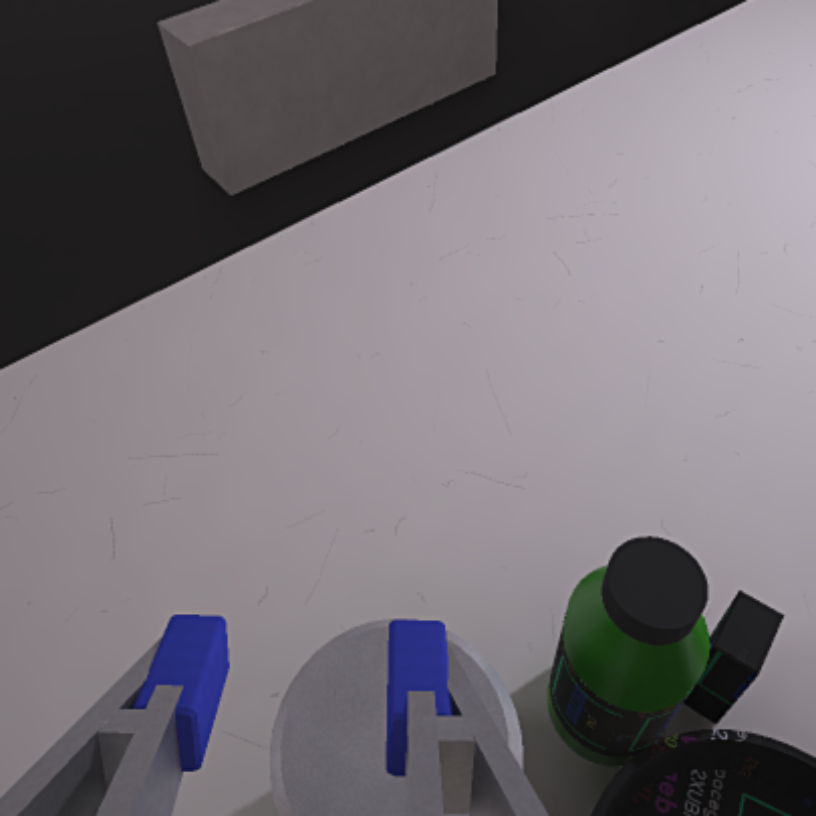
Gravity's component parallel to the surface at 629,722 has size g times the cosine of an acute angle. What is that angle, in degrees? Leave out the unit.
0
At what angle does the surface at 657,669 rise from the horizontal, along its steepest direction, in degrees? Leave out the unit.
66
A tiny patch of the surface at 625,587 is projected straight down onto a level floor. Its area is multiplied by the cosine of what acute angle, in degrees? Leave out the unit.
1
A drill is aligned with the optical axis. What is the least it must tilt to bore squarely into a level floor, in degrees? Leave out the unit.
38
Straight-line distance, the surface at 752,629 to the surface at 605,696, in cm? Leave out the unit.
6.8
